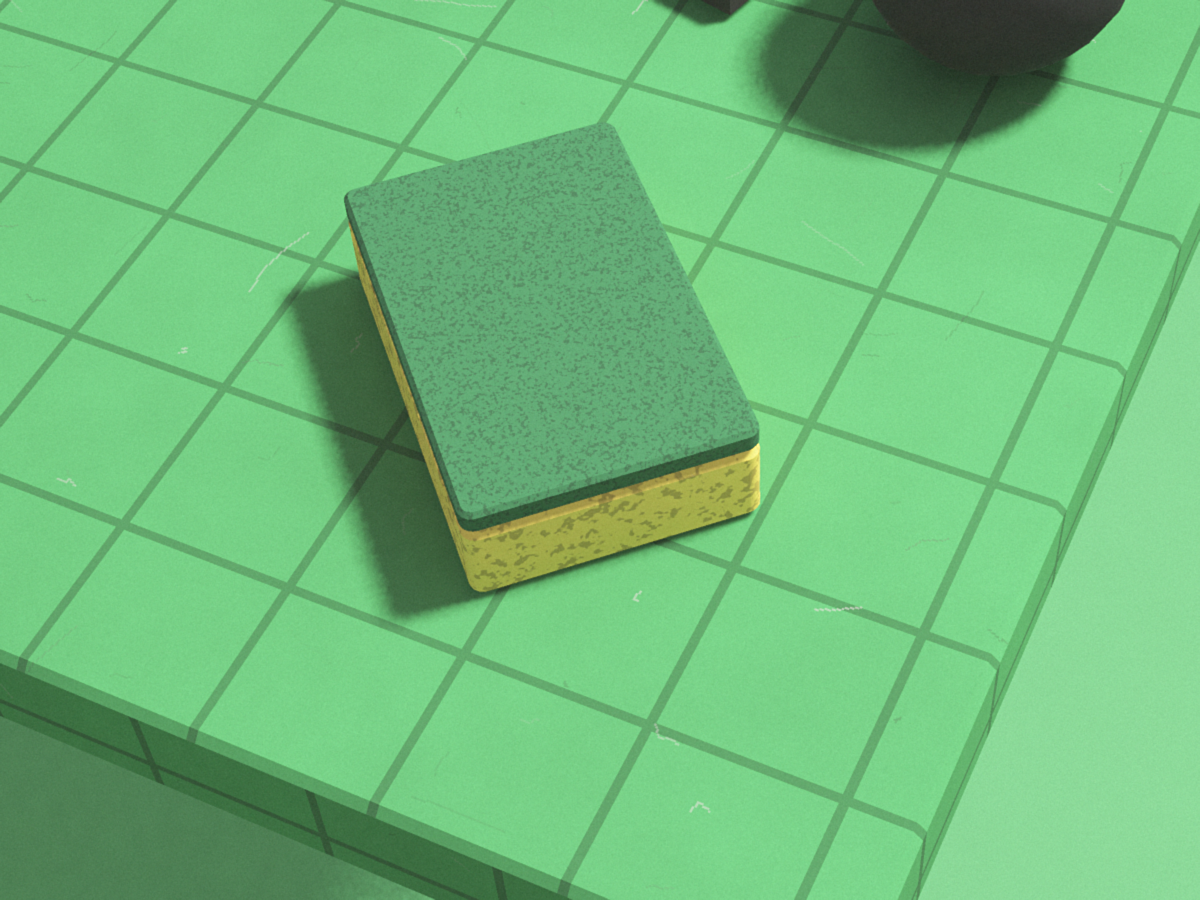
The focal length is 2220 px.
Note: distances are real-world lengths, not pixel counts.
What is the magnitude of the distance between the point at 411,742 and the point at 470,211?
11.9 cm

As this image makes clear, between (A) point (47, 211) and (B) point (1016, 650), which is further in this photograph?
(A) point (47, 211)

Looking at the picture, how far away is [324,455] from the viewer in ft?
1.560

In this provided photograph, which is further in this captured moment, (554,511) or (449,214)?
(449,214)

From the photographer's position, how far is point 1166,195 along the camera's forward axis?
0.509 m

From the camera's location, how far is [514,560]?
0.444m

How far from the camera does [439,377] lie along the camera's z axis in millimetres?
451

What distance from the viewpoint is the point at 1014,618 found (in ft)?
1.447

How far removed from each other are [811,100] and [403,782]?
204 mm

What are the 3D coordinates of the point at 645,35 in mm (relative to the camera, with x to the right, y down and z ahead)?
(11, -103, 553)

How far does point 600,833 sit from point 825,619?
64 mm

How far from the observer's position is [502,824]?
16.45 inches

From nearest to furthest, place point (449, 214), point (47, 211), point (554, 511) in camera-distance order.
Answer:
point (554, 511)
point (449, 214)
point (47, 211)

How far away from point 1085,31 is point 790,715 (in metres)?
0.181

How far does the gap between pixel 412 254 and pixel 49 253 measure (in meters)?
0.099

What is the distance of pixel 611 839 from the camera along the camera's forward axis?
0.414 m

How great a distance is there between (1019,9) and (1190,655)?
1.077 m

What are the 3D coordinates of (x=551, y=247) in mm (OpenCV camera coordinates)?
(-10, -43, 472)

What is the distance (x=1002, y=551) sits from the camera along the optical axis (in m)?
0.450

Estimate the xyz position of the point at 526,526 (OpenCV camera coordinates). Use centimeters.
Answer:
(-1.4, 1.5, 43.7)

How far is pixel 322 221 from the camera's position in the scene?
0.519m

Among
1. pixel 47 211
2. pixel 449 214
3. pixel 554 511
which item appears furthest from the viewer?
pixel 47 211
